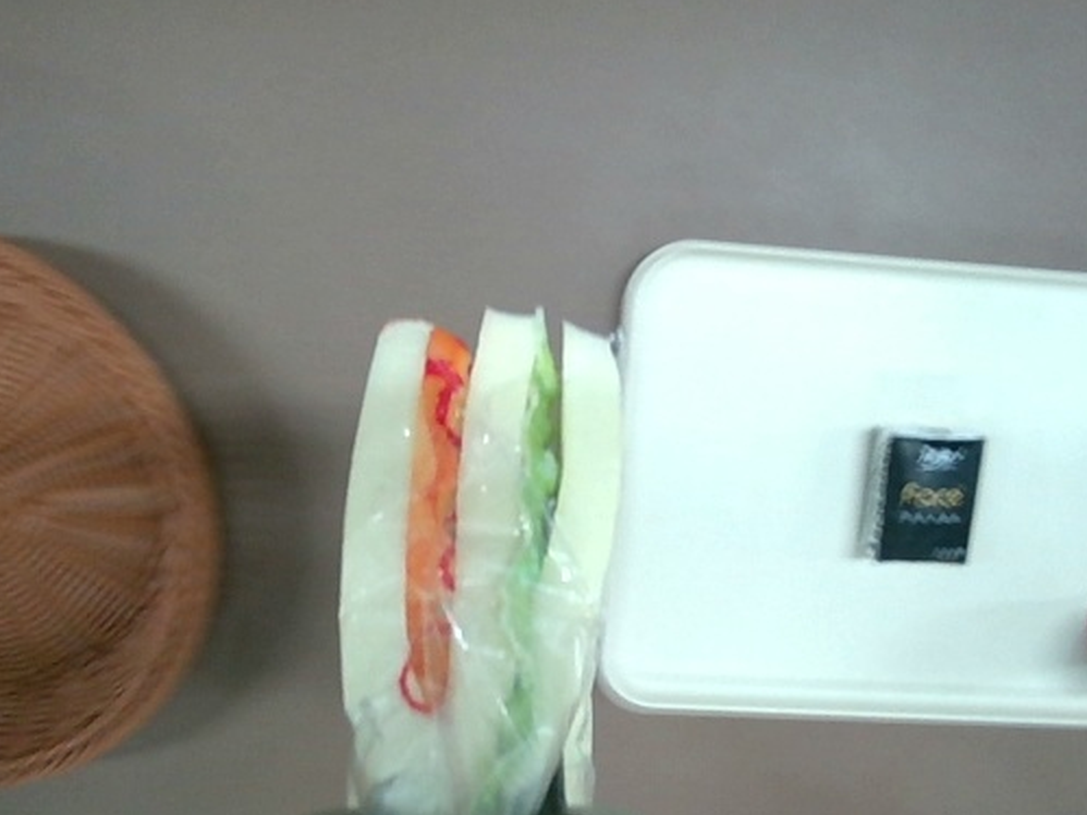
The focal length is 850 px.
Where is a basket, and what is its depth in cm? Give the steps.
Location: (49, 550)
Endpoints: (49, 269), (49, 772)
Apparent size = 772 − 269 = 503 px
Real size ≈ 25.7 cm
Depth = focal length × real size ÷ apparent size = 850 × 25.7 ÷ 503 = 43.4 cm
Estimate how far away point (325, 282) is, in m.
0.441
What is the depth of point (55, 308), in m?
0.387
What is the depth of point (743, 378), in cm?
46.0
